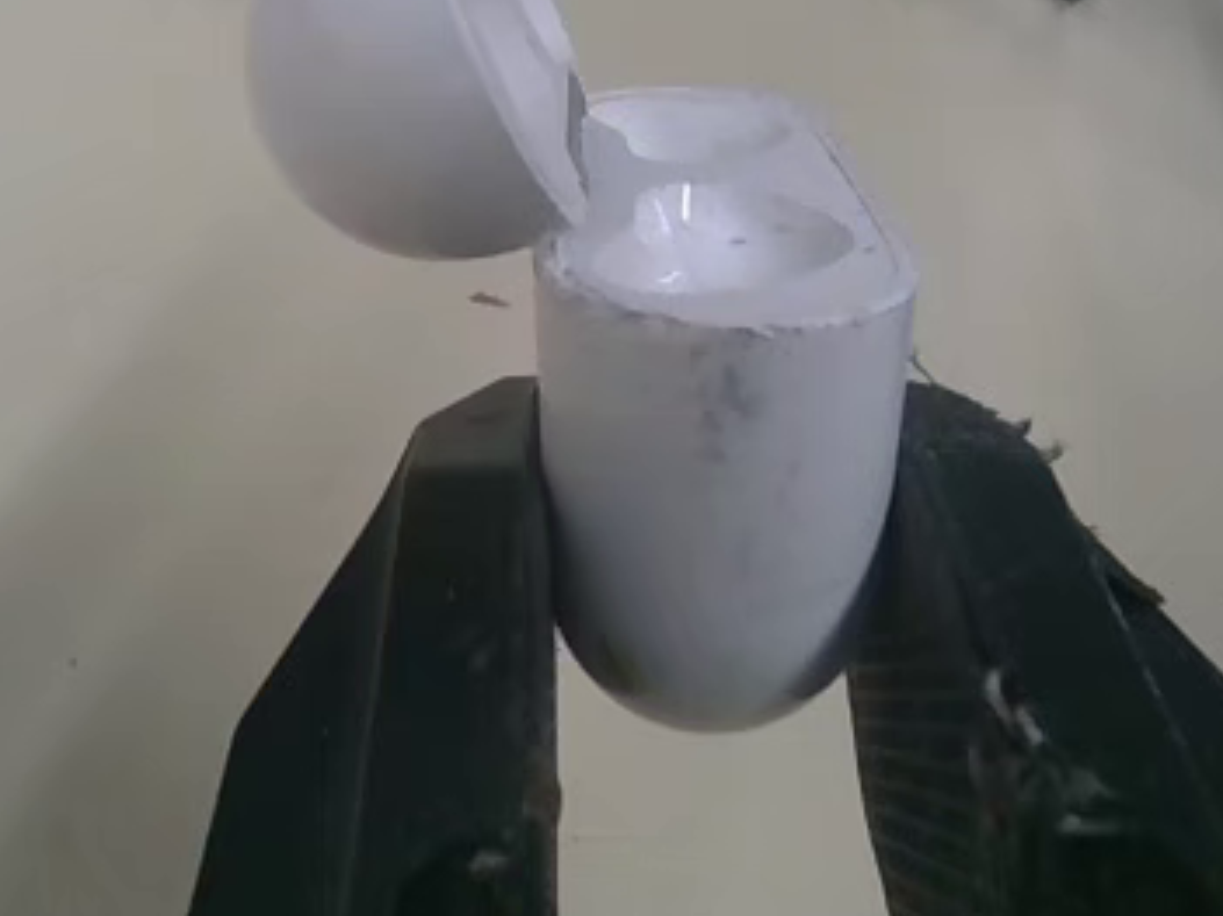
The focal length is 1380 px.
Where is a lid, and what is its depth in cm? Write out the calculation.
Location: (402, 53)
Opposite edges: (265, 145), (551, 8)
Apparent size = √((551 − 265)² + (145 − 8)²) = 317 px
Real size ≈ 1.7 cm
Depth = focal length × real size ÷ apparent size = 1380 × 1.7 ÷ 317 = 7.4 cm
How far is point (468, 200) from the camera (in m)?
0.07
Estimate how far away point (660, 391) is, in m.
0.07
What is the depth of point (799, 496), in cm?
7.0
